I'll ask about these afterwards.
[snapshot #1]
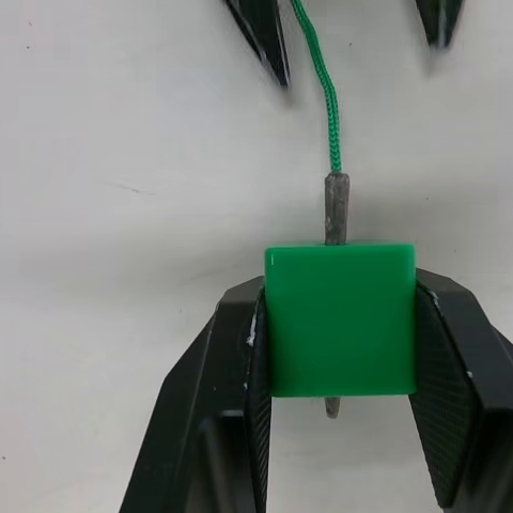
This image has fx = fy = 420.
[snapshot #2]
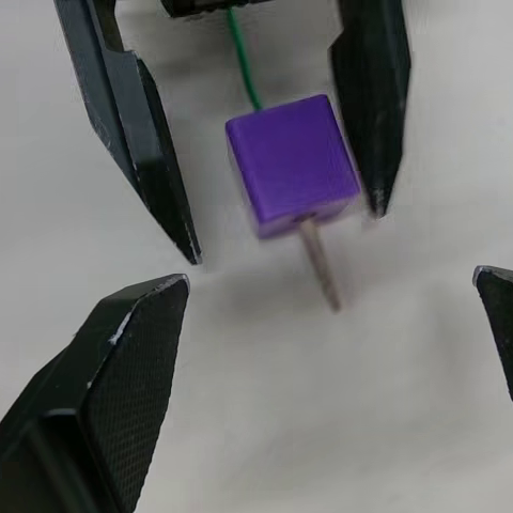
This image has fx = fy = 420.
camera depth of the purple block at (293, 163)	4.5 inches
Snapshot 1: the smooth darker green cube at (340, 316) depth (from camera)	3.1 inches
